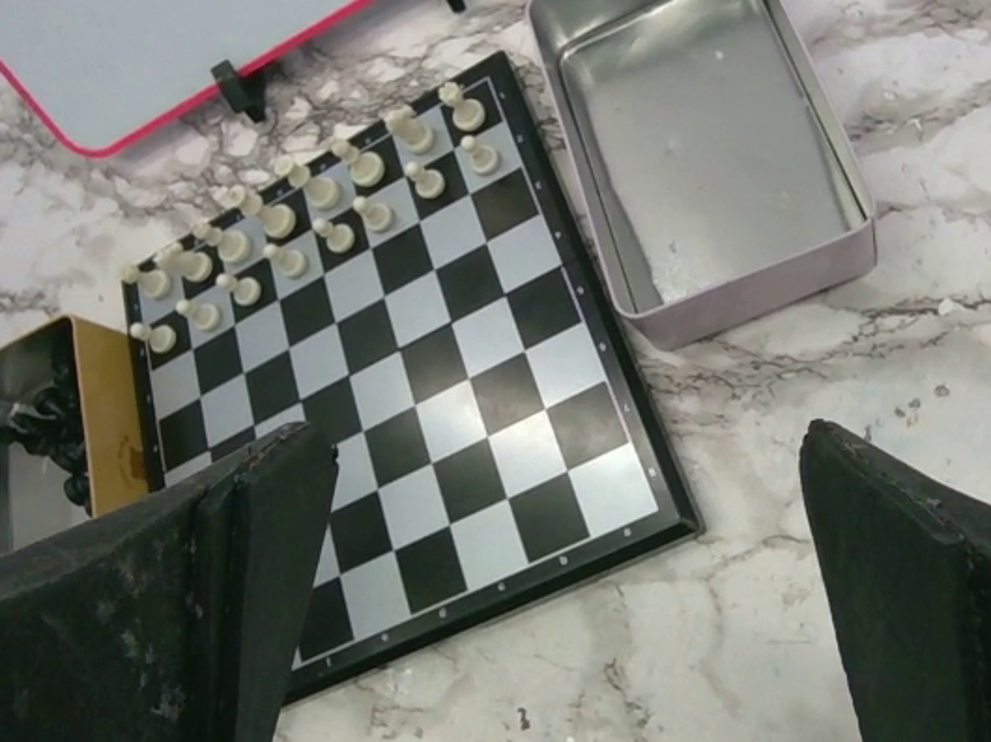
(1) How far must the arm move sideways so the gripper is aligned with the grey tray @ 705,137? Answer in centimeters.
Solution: right by 6 cm
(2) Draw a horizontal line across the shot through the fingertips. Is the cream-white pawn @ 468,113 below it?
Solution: nope
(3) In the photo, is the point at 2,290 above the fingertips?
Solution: yep
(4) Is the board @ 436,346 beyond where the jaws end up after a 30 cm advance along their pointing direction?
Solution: nope
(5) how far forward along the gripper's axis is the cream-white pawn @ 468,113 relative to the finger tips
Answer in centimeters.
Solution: 30 cm
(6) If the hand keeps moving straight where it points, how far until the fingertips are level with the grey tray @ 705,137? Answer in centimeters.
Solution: 26 cm
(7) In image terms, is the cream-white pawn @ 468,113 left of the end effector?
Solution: yep
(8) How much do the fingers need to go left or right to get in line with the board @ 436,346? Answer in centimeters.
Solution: left by 7 cm
